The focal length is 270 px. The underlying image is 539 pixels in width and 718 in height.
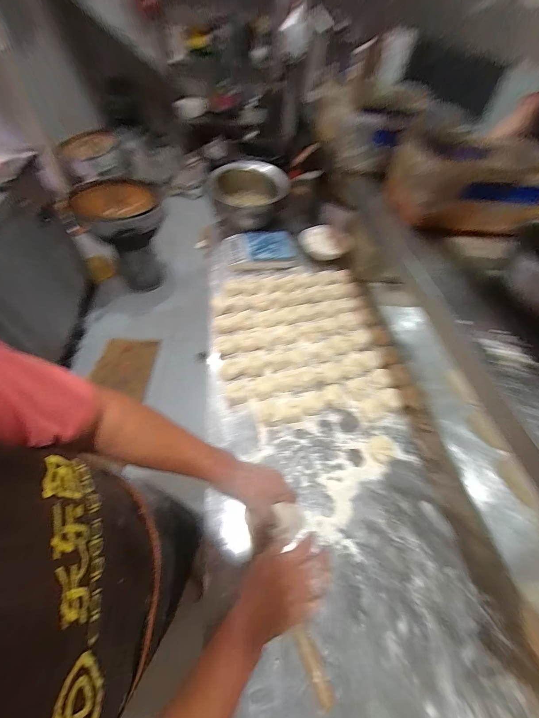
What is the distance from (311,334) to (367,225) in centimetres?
39.7

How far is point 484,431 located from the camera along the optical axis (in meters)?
0.59

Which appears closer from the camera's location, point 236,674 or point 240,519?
point 236,674

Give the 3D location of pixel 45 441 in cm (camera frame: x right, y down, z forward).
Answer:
(-20.4, 7.4, 24.7)

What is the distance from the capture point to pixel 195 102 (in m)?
1.42

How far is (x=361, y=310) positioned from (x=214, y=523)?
0.61m

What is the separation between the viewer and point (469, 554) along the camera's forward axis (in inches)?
18.61

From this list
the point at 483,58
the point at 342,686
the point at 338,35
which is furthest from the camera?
the point at 483,58

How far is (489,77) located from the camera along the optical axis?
927 mm

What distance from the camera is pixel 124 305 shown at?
1.57m

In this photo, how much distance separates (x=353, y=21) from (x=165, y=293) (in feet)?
4.45

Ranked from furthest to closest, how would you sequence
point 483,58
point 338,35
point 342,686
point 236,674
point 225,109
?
point 225,109
point 483,58
point 338,35
point 342,686
point 236,674

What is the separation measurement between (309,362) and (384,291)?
0.39 meters

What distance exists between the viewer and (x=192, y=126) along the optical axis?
1652mm

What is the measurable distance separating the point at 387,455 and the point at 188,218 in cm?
151.3

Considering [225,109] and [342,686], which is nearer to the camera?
[342,686]

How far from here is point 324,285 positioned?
83.0cm

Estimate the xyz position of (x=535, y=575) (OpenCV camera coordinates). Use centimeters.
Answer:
(43.3, 35.1, 45.0)

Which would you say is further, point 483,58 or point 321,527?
point 483,58

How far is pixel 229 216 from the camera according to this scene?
908 millimetres

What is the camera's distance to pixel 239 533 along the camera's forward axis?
0.47 meters

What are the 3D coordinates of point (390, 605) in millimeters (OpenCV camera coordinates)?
(191, 385, 435)

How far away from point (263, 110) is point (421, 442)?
198.5 cm
